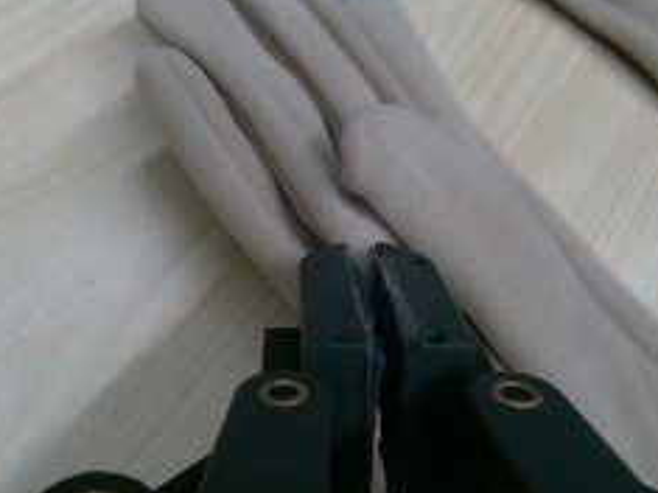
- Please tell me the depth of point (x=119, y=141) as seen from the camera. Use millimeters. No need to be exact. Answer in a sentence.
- It's 140 mm away.
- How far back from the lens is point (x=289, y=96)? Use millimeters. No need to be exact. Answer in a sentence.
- Its depth is about 141 mm.
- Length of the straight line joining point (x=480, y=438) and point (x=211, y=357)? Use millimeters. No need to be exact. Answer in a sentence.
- I'd say 70 mm.
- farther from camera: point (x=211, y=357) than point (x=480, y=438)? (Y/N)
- Y
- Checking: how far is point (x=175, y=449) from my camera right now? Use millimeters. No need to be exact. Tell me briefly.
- Close to 116 mm.
